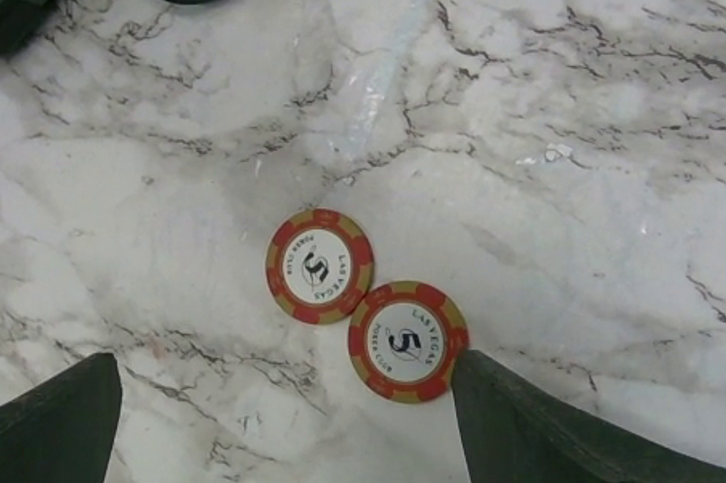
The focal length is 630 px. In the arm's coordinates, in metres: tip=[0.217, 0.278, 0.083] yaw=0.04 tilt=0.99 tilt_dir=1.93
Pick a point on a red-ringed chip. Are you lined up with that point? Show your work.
Red-ringed chip: pixel (408, 329)
Spot straight below the gripper: (381, 351)
Error right in the picture: about 0.009 m
Error up in the picture: about 0.007 m
Picture right, in the arm's axes = (cos(yaw), sin(yaw)) = (cos(0.04), sin(0.04)) = (0.999, 0.040)
Picture up, in the arm's axes = (-sin(yaw), cos(yaw)) = (-0.040, 0.999)
Move = error right * picture right + error up * picture up = 0.009 * (0.999, 0.040) + 0.007 * (-0.040, 0.999) = (0.009, 0.007) m
Target = tip + move = (0.217, 0.278) + (0.009, 0.007) = (0.226, 0.285) m
Distance to move = sqrt(0.009^2 + 0.007^2) = 0.011 m
Lined up (within 0.02 m)? 0.011 < 0.02, so yes
